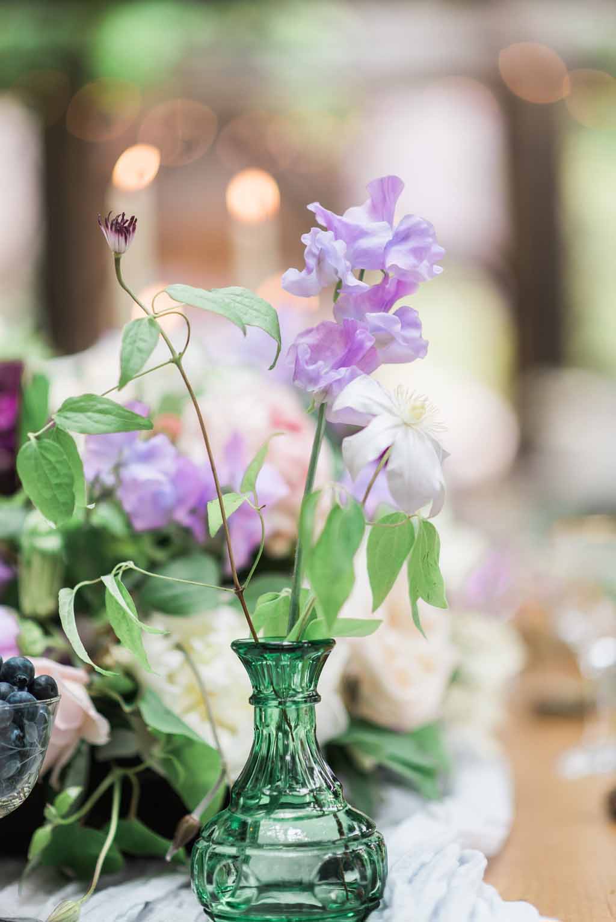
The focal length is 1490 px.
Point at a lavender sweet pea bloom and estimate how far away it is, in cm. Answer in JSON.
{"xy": [382, 235], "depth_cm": 55.0}
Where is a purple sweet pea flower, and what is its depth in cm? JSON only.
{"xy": [245, 512], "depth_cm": 74.1}
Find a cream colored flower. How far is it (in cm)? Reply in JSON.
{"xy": [222, 680], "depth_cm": 67.4}
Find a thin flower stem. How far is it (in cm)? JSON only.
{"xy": [209, 450], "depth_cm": 54.9}
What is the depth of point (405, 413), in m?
0.54
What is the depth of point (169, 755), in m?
0.66
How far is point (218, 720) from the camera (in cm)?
67.4
